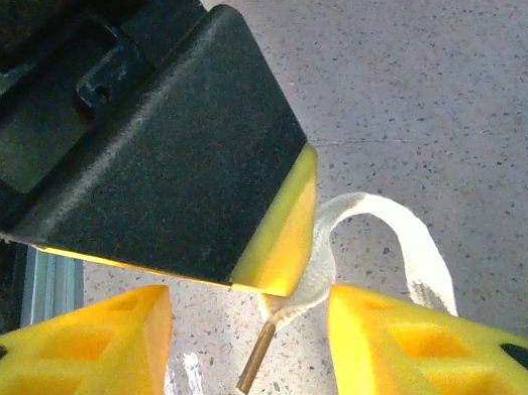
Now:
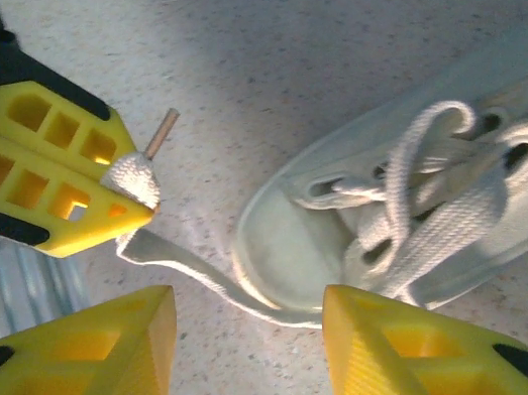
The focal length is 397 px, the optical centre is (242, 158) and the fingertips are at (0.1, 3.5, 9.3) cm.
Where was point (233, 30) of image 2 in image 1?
[368, 188]
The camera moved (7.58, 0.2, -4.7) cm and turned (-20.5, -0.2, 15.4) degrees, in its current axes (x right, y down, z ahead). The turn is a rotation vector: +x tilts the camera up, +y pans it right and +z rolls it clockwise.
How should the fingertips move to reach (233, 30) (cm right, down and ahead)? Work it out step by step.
Same point in image 1: (368, 188)
Lens distortion: small
With the camera's turn undone = (368, 188) rotated by (20.5, 0.2, -15.4) degrees = (360, 7)
Shift in x = 360 - 233 = 127 px
Pixels from centre = 360 - 242 = 118 px
Depth = (focal length × move right - pixels from centre × move ahead) / shift = (397 × 7.58 - 118 × (-4.7)) / 127 = (3009.26 - (-554.6)) / 127 = 3563.86 / 127 = 28.1 cm
Right of the camera = (x - centre x) × depth / focal length = (233 - 242) × 28.1 / 397 = -0.6 cm
Down from the camera = (y - centre y) × depth / focal length = (30 - 158) × 28.1 / 397 = -9.1 cm
From the fingertips = (right, down, depth) - fingertips = (-0.6, -9.1, 28.1) - (0.1, 3.5, 9.3) = (-0.7, -12.6, 18.8) cm
Would the fingertips close on that exact spot? no
